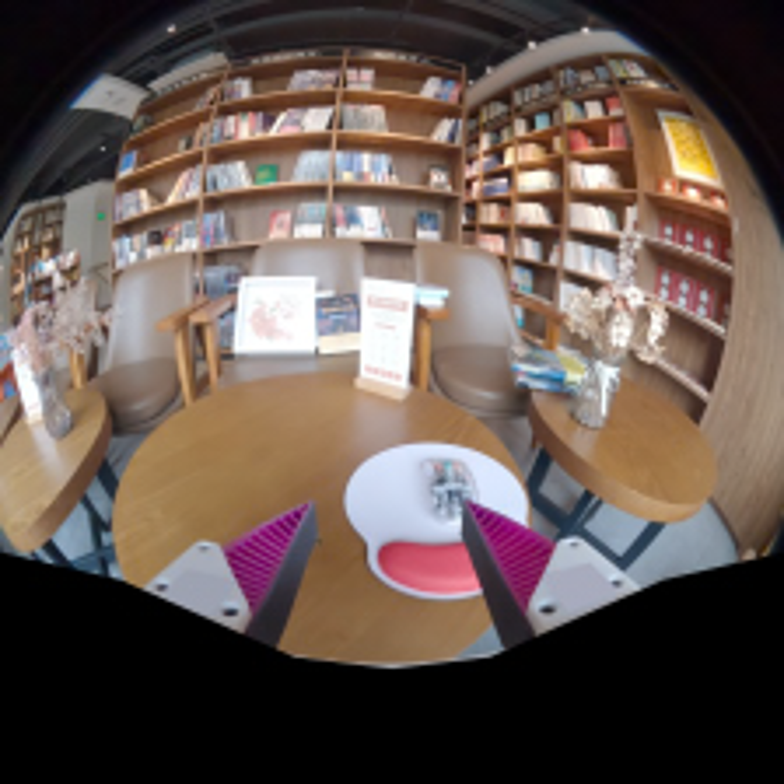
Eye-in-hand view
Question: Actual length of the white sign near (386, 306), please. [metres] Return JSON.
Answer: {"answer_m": 0.195}

